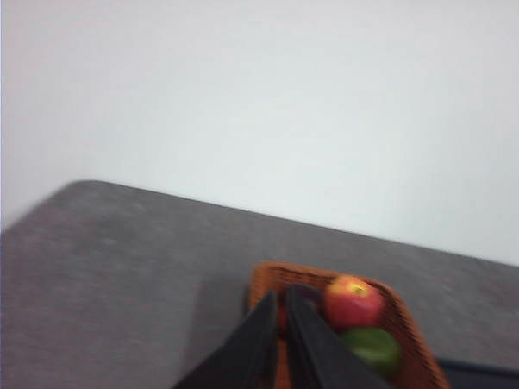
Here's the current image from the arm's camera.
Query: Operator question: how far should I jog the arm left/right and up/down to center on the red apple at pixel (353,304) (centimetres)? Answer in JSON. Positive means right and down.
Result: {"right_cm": 8.1, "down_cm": 19.0}
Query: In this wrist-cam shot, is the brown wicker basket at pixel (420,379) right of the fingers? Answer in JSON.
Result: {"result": true}
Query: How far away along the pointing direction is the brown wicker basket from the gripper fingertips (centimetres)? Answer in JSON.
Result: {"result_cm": 20.6}
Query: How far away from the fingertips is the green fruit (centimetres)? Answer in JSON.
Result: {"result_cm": 32.3}
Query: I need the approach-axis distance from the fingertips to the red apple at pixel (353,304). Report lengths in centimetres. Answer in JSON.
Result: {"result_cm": 27.7}
